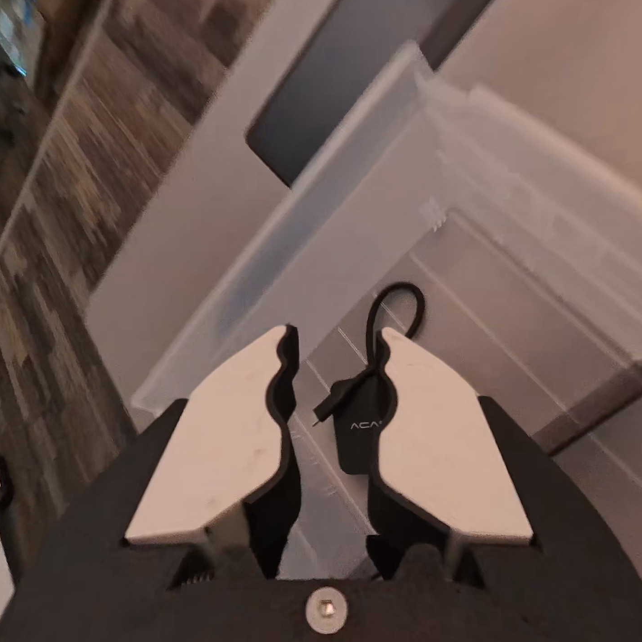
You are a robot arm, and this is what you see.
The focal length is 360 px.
Of the small black box at (x=358, y=437) and the point at (x=187, y=241), the one sitting further away is the point at (x=187, y=241).
The camera is separated from the point at (x=295, y=490) by 3.1 inches.
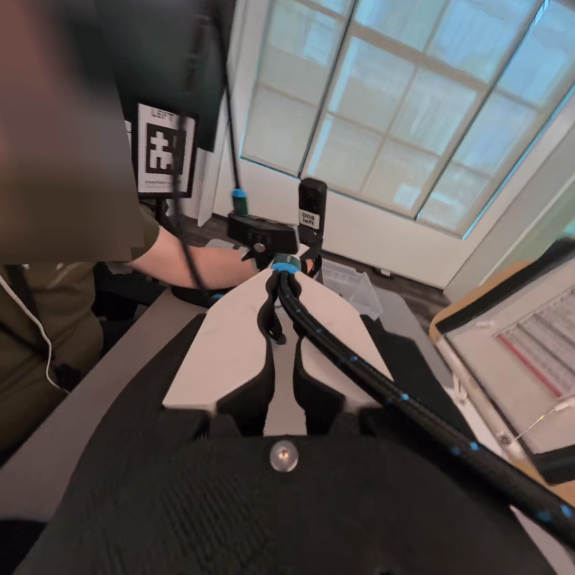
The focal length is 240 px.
Of the point at (x=374, y=89) and the point at (x=461, y=362), the one sitting further away is the point at (x=374, y=89).
The camera is separated from the point at (x=385, y=16) by 85.6 inches.
